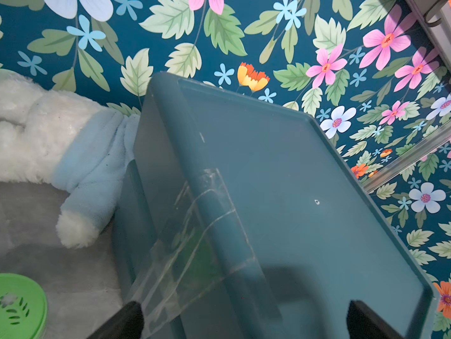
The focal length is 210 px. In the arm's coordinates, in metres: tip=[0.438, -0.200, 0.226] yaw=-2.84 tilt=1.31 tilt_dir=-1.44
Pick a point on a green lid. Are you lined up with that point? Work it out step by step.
Green lid: pixel (1, 303)
Spot straight below the gripper: (249, 311)
Gap right in the picture ~ -0.127 m
Gap up in the picture ~ 0.027 m
Picture right, in the arm's axes = (cos(yaw), sin(yaw)) = (cos(-2.84), sin(-2.84)) = (-0.955, -0.297)
Picture up, in the arm's axes = (-sin(yaw), cos(yaw)) = (0.297, -0.955)
Move = gap right * picture right + gap up * picture up = -0.127 * (-0.955, -0.297) + 0.027 * (0.297, -0.955) = (0.129, 0.012) m
New position = tip + move = (0.438, -0.200) + (0.129, 0.012) = (0.567, -0.188) m
Length of the move = sqrt(0.129**2 + 0.012**2) = 0.130 m
Lined up (within 0.02 m)? 0.130 >= 0.02, so no
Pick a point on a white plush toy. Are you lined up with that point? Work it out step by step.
White plush toy: pixel (60, 140)
Spot straight below the gripper: (249, 311)
Gap right in the picture ~ -0.161 m
Gap up in the picture ~ 0.163 m
Picture right, in the arm's axes = (cos(yaw), sin(yaw)) = (cos(-2.84), sin(-2.84)) = (-0.955, -0.297)
Picture up, in the arm's axes = (-sin(yaw), cos(yaw)) = (0.297, -0.955)
Move = gap right * picture right + gap up * picture up = -0.161 * (-0.955, -0.297) + 0.163 * (0.297, -0.955) = (0.202, -0.108) m
New position = tip + move = (0.438, -0.200) + (0.202, -0.108) = (0.640, -0.308) m
Length of the move = sqrt(0.202**2 + (-0.108)**2) = 0.229 m
Lined up (within 0.02 m)? 0.229 >= 0.02, so no
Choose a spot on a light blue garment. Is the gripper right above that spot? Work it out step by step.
Light blue garment: pixel (91, 168)
Spot straight below the gripper: (249, 311)
Gap right in the picture ~ -0.123 m
Gap up in the picture ~ 0.148 m
Picture right, in the arm's axes = (cos(yaw), sin(yaw)) = (cos(-2.84), sin(-2.84)) = (-0.955, -0.297)
Picture up, in the arm's axes = (-sin(yaw), cos(yaw)) = (0.297, -0.955)
Move = gap right * picture right + gap up * picture up = -0.123 * (-0.955, -0.297) + 0.148 * (0.297, -0.955) = (0.161, -0.105) m
New position = tip + move = (0.438, -0.200) + (0.161, -0.105) = (0.599, -0.305) m
Length of the move = sqrt(0.161**2 + (-0.105)**2) = 0.192 m
Lined up (within 0.02 m)? 0.192 >= 0.02, so no
